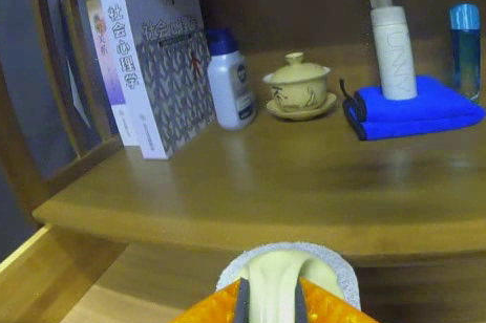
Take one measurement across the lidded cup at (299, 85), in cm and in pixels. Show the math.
Real size ≈ 6.9 cm
Edges: (268, 94), (326, 79)
Size in the image = √((326 - 268)² + (94 - 79)²) = 60 px
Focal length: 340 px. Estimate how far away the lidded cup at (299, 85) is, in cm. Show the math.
Distance = focal length × real size / size in the image = 340 × 6.9 / 60 = 39.1 cm
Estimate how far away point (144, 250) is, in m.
0.367
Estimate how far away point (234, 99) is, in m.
0.385
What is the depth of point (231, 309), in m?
0.110
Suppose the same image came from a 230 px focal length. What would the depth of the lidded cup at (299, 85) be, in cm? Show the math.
Distance = focal length × real size / size in the image = 230 × 6.9 / 60 = 26.4 cm
